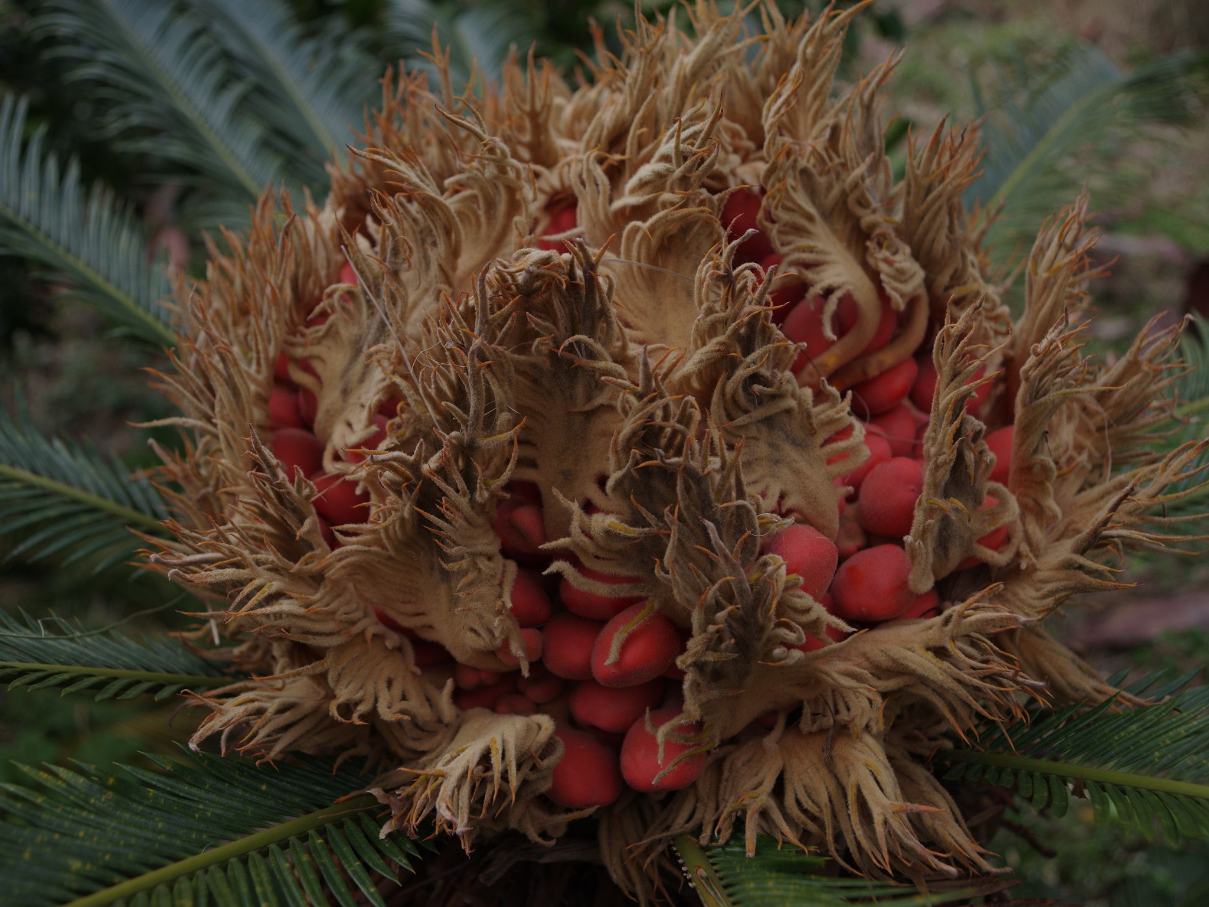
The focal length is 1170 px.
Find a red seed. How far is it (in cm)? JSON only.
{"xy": [614, 704], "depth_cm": 38.7}
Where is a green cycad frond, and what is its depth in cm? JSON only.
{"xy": [1064, 131], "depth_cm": 60.7}
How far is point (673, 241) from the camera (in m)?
0.393
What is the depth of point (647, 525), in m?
0.364
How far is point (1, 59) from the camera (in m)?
0.704
